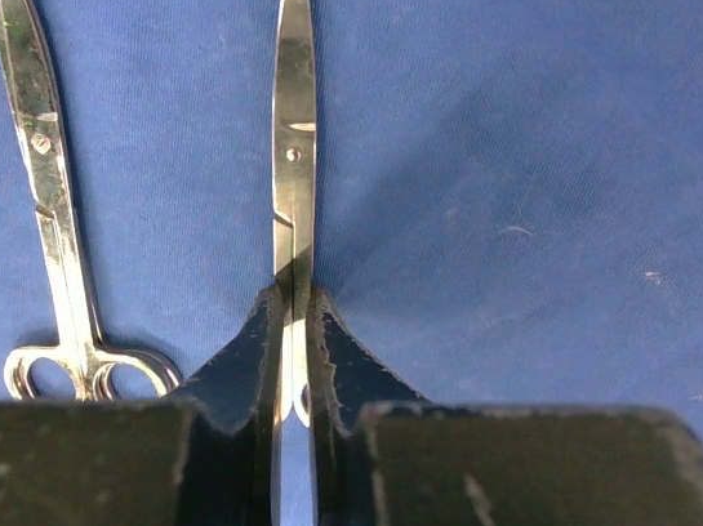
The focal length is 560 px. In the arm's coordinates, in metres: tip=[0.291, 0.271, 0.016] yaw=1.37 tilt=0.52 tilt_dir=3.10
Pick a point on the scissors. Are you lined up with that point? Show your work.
Scissors: pixel (83, 356)
Going straight down, the gripper lands at: (297, 297)
Error right in the image ~ -0.064 m
Error up in the image ~ -0.022 m
Image right, in the arm's axes = (cos(yaw), sin(yaw)) = (cos(1.37), sin(1.37)) = (0.199, 0.980)
Image up, in the arm's axes = (-sin(yaw), cos(yaw)) = (-0.980, 0.199)
Move = error right * image right + error up * image up = -0.064 * (0.199, 0.980) + (-0.022) * (-0.980, 0.199) = (0.009, -0.067) m
Target = tip + move = (0.291, 0.271) + (0.009, -0.067) = (0.300, 0.204) m
Length of the move = sqrt(0.009**2 + (-0.067)**2) = 0.068 m
Lined up (within 0.02 m)? 0.068 >= 0.02, so no
